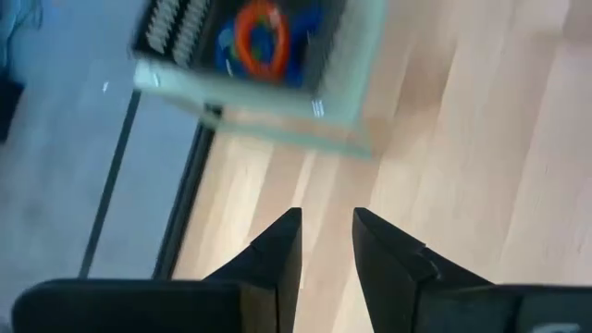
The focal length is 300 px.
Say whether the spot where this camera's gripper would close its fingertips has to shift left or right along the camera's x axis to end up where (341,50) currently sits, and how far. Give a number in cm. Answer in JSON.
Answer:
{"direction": "right", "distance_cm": 2.2}

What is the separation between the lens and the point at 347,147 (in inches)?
14.47

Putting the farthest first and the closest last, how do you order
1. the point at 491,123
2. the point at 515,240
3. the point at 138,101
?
the point at 138,101
the point at 491,123
the point at 515,240

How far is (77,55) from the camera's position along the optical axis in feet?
6.17

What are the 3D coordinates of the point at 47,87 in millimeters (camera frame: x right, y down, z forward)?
(-1644, -537, 1938)

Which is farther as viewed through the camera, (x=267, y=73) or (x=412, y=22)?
(x=412, y=22)

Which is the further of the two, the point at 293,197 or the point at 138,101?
the point at 138,101

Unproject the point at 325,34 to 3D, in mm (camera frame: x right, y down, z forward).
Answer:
(20, -101, 223)

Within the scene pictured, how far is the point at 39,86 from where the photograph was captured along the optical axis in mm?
1971

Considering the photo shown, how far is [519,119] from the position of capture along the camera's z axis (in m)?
0.31

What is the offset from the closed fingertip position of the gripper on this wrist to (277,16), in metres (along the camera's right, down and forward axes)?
(-0.026, -0.133, 0.112)

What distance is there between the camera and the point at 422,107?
345 millimetres

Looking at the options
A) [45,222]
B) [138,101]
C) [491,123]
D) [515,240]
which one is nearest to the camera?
[515,240]

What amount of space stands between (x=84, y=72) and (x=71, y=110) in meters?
0.25

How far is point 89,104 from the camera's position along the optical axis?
5.808 feet

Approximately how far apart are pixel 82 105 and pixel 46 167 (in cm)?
45.2

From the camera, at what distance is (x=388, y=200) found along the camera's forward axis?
344 millimetres

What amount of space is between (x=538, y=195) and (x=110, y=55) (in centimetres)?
212.7

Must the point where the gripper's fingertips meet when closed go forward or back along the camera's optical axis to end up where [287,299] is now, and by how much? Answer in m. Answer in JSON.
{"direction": "back", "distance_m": 0.039}

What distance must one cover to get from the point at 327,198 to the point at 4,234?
2.45 meters

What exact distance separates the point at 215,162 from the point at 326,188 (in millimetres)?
170

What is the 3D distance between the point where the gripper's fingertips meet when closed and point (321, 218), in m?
0.26

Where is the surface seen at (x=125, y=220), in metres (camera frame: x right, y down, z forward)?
(-0.907, 0.268, 1.554)

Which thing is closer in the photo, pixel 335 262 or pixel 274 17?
pixel 274 17

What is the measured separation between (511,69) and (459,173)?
0.408 ft

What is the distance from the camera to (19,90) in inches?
78.81

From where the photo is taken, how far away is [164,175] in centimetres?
150.7
